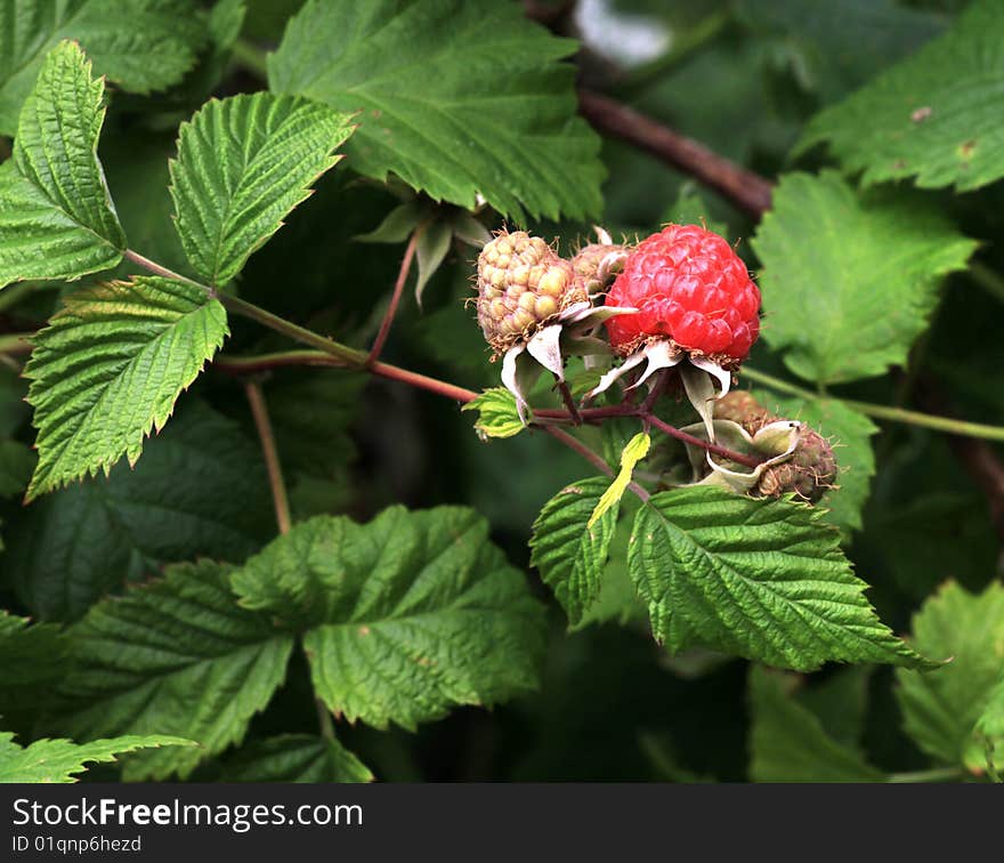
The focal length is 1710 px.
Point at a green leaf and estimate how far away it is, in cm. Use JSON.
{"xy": [402, 612], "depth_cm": 24.4}
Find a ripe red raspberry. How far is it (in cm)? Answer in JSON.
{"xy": [686, 296], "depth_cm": 20.6}
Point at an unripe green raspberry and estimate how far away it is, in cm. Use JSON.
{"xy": [794, 468], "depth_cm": 20.7}
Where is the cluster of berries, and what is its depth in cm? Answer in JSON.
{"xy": [645, 328], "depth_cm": 20.6}
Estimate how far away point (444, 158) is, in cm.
24.1
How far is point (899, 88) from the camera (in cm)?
29.6
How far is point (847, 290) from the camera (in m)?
0.28
